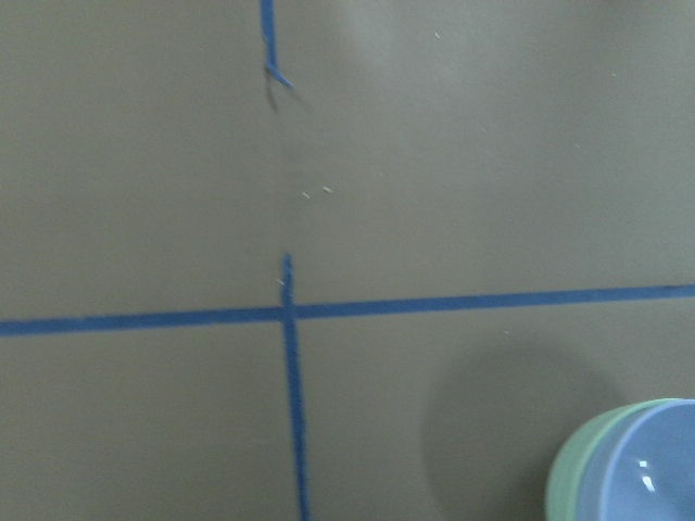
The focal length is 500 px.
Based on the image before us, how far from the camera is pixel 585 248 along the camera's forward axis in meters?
0.39

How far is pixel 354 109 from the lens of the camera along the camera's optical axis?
0.38 m

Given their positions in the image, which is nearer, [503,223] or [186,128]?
[186,128]

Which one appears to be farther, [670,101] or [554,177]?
[670,101]

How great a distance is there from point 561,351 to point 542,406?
0.04 meters

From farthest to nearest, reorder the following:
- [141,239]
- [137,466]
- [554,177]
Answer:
[554,177]
[141,239]
[137,466]

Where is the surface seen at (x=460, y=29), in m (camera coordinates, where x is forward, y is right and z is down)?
(0.405, 0.091, -0.187)

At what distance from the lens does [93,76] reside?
0.35 m

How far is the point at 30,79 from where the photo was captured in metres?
0.34

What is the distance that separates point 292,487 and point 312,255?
0.15 meters

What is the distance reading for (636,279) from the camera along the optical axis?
39.3cm

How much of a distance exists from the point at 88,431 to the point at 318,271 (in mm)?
177

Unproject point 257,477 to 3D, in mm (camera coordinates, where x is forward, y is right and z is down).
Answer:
(324, -58, 138)

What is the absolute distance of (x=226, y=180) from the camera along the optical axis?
0.35 metres

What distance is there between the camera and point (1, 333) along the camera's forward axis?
31.5 centimetres

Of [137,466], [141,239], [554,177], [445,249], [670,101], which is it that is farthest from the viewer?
[670,101]

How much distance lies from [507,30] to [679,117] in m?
0.17

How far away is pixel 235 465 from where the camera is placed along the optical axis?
1.060 ft

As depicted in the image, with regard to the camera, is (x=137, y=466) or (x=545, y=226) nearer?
(x=137, y=466)

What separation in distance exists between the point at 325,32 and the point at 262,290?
0.667 ft

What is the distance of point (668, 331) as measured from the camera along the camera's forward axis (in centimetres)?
38.9

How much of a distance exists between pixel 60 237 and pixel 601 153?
0.41 metres

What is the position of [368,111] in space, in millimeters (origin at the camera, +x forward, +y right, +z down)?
(380, 16, -114)
